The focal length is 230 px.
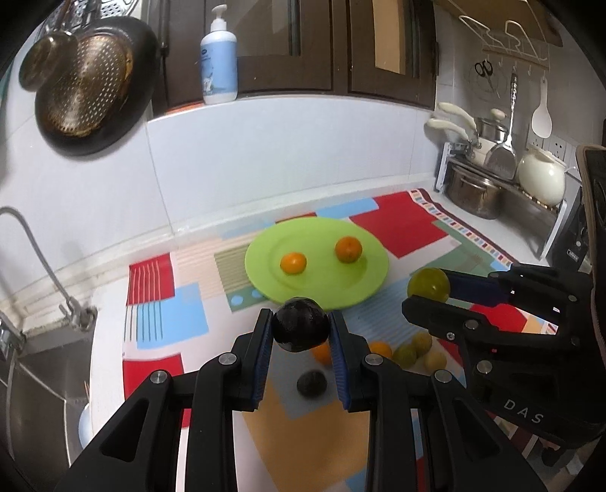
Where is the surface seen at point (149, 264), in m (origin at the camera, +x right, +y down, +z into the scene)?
(-0.264, 0.013, 0.347)

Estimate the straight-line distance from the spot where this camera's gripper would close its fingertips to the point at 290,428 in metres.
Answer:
0.14

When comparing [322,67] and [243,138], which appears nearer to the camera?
[243,138]

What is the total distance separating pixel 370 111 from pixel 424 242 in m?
0.29

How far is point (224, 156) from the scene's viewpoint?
1.123 feet

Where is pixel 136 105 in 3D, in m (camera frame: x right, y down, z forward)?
(-0.227, -0.210, 0.209)

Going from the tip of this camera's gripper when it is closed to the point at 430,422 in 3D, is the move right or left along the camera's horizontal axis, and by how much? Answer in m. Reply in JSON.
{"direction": "right", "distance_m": 0.044}

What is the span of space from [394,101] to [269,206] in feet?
1.45

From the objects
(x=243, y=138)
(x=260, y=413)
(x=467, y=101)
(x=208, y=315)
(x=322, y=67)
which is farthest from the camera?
(x=467, y=101)

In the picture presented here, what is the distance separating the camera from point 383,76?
0.42 m

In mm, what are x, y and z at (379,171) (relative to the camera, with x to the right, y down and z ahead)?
(189, -206, 509)

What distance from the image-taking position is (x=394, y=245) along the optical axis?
1.316 feet

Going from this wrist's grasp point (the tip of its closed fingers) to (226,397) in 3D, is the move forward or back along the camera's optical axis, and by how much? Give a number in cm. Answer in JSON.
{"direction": "back", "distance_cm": 6.7}

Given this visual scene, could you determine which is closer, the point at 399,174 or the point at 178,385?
the point at 178,385

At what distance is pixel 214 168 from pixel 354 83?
368 mm

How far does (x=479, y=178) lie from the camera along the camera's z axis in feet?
1.48

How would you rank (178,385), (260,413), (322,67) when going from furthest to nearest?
1. (322,67)
2. (260,413)
3. (178,385)

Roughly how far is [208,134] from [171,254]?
21.3cm

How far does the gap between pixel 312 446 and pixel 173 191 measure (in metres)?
0.40

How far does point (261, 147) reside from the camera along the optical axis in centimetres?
36.2

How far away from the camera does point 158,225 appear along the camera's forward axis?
35.2 centimetres

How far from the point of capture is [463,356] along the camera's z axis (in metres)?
0.08

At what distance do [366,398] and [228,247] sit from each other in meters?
0.36

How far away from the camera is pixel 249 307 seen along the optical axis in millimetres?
299

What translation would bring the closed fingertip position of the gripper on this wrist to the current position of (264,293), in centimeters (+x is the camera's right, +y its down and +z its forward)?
(-4.5, 1.2, 16.1)

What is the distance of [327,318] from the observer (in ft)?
0.37

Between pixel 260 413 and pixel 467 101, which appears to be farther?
pixel 467 101
